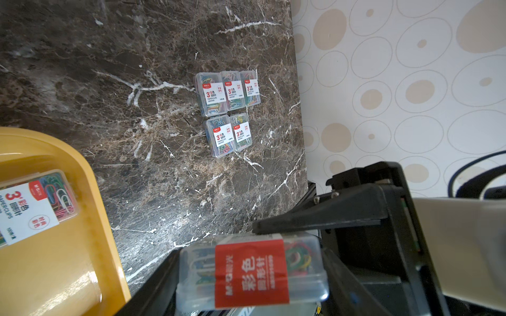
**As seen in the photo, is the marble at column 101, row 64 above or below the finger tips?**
The marble at column 101, row 64 appears above the finger tips in the photo.

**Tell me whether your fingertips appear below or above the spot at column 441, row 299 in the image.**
In the image, the fingertips are above the spot at column 441, row 299.

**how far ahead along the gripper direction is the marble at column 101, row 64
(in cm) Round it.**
18 cm along the approach axis.

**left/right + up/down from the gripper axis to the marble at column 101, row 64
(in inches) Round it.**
Go 7 in to the left and 3 in up.

